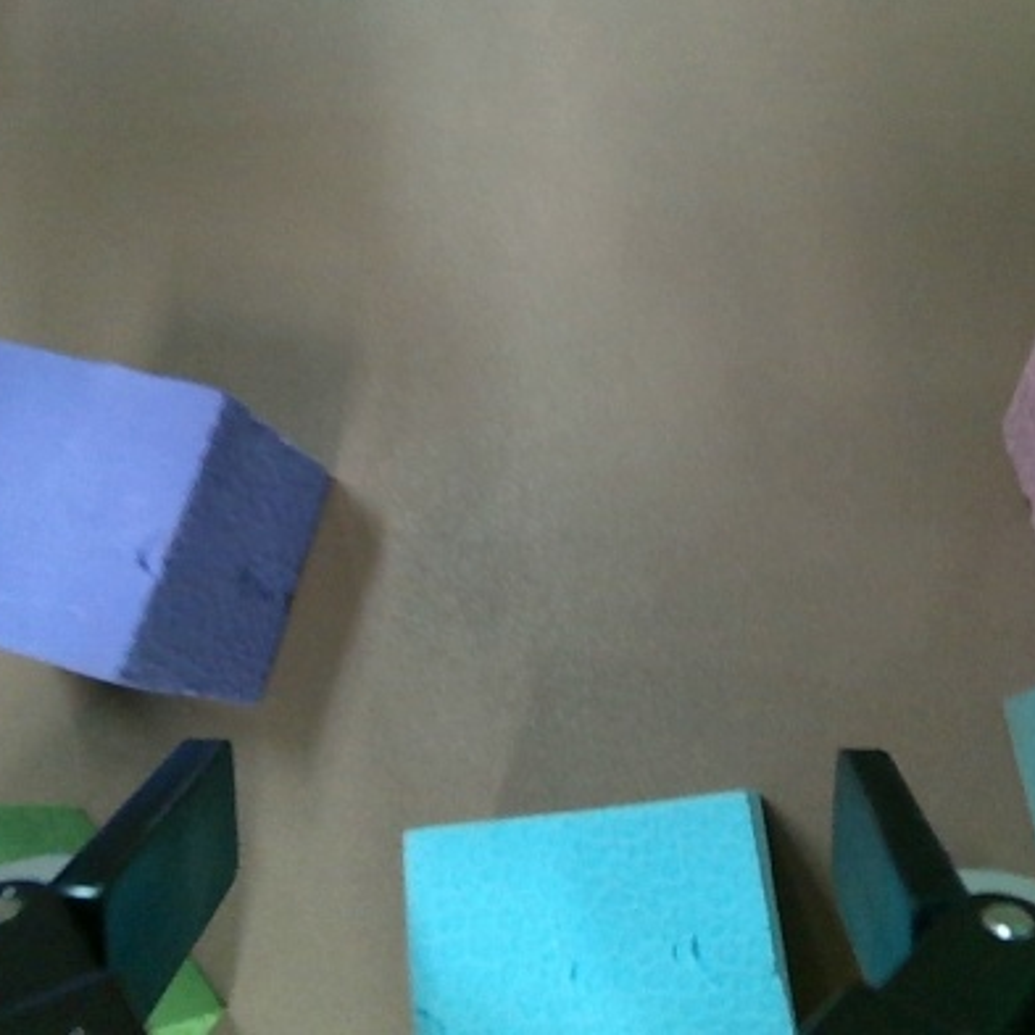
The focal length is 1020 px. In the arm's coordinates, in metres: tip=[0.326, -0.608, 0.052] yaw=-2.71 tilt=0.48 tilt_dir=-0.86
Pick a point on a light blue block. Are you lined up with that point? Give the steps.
Light blue block: pixel (593, 923)
Going straight down, the gripper lands at: (536, 800)
Gap right in the image ≈ 0.010 m
Gap up in the image ≈ -0.018 m
Image right, in the arm's axes = (cos(yaw), sin(yaw)) = (cos(-2.71), sin(-2.71)) = (-0.908, -0.418)
Image up, in the arm's axes = (-sin(yaw), cos(yaw)) = (0.418, -0.908)
Move = gap right × image right + gap up × image up = 0.010 × (-0.908, -0.418) + (-0.018) × (0.418, -0.908) = (-0.017, 0.012) m
Goal = tip + move = (0.326, -0.608) + (-0.017, 0.012) = (0.309, -0.596) m
Distance to move = √((-0.017)² + 0.012²) = 0.021 m
Lined up (within 0.02 m)? 0.021 ≥ 0.02, so no
